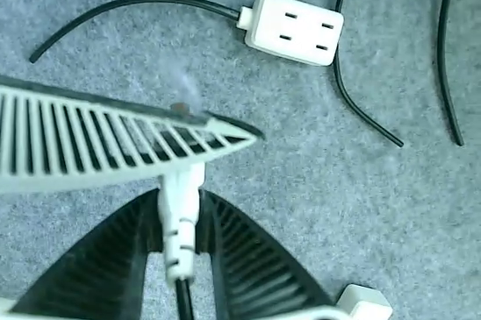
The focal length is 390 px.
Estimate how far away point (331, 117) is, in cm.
25.5
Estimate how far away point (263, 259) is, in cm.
9.4
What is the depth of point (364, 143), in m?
0.26
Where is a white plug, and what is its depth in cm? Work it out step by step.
Location: (297, 31)
Opposite edges: (240, 14), (337, 42)
Apparent size = sqrt((337 - 240)**2 + (42 - 14)**2) = 101 px
Physical size ~ 5.7 cm
Depth = focal length * physical size / apparent size = 390 * 5.7 / 101 = 22.0 cm
